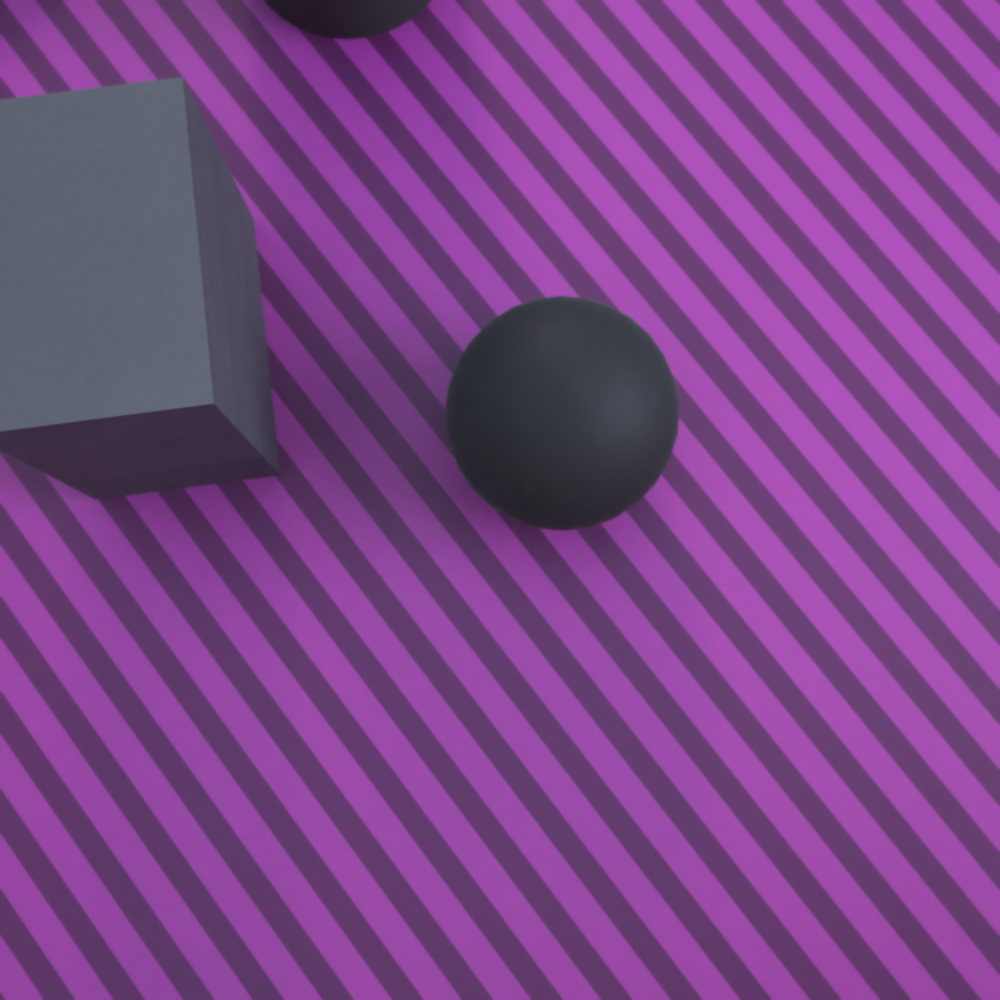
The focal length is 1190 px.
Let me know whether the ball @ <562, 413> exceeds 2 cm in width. yes
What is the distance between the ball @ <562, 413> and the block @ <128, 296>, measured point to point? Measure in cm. 7.2
